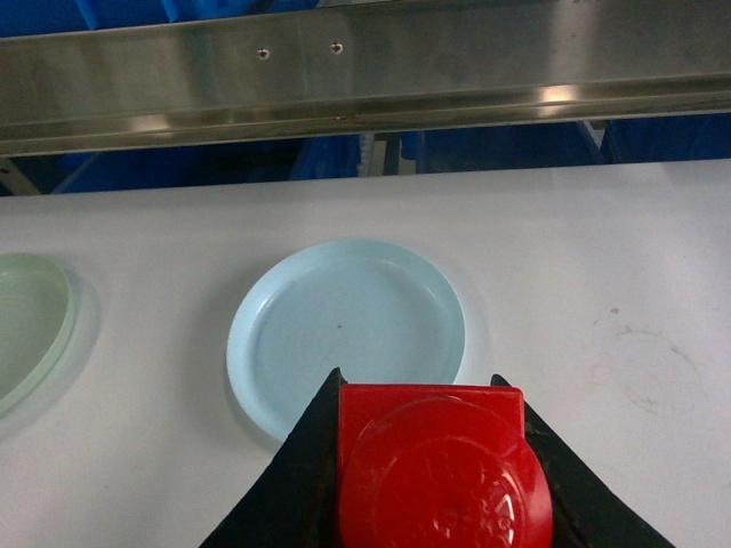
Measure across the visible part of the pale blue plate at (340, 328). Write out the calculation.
True span: about 18.1 cm
Edges: (226, 368), (452, 289)
Span in pixels = sqrt((452 - 226)^2 + (368 - 289)^2) = 239 px
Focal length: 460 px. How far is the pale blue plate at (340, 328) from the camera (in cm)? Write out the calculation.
Depth = focal length * true span / span in pixels = 460 * 18.1 / 239 = 34.8 cm
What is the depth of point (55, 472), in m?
0.323
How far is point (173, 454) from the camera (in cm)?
32.2
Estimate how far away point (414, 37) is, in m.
0.323
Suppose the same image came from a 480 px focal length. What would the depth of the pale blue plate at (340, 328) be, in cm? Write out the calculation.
Depth = focal length * true span / span in pixels = 480 * 18.1 / 239 = 36.4 cm
